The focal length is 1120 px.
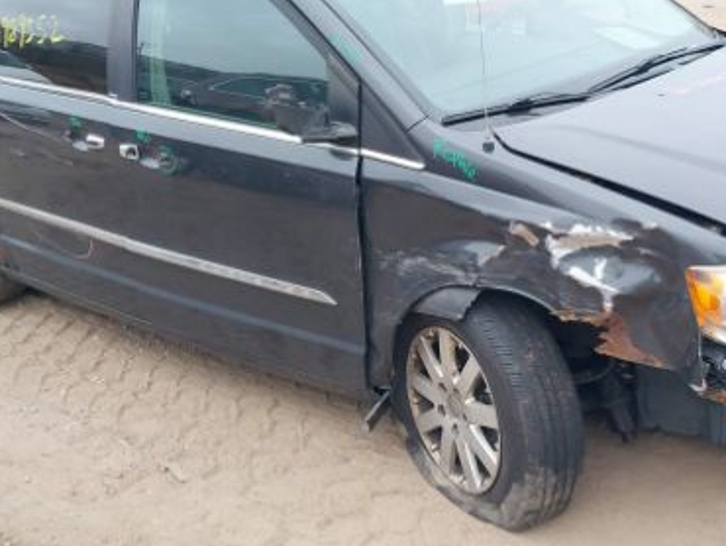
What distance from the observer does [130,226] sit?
4.22m

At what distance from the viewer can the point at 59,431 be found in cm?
434

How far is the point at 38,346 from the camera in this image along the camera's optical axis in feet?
16.7

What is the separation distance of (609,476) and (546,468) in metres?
0.55

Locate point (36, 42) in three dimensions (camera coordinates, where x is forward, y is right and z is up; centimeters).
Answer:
(451, -130, 92)

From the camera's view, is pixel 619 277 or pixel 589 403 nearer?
pixel 619 277

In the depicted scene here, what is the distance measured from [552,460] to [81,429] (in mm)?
1984

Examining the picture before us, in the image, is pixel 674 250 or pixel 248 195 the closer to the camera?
pixel 674 250

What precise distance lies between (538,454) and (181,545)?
1176 mm

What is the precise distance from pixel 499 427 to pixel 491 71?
113cm

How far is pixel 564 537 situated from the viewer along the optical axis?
3.35 meters

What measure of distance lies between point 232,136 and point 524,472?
1.45 metres

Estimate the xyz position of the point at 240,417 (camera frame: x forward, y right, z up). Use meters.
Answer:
(4.28, -0.46, -0.54)

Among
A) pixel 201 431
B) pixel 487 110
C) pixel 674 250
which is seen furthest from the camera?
pixel 201 431

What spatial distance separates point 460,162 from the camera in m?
3.15

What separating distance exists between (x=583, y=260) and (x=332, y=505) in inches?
50.1

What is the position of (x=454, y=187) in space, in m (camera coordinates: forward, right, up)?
(3.16, 0.26, 0.24)

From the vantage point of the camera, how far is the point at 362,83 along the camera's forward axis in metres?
3.35

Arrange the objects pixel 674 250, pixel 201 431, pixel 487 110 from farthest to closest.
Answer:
pixel 201 431
pixel 487 110
pixel 674 250

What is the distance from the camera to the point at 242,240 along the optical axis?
150 inches

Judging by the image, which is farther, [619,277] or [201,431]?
[201,431]

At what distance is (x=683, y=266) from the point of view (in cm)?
280

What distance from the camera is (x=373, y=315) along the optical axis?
3.49 meters
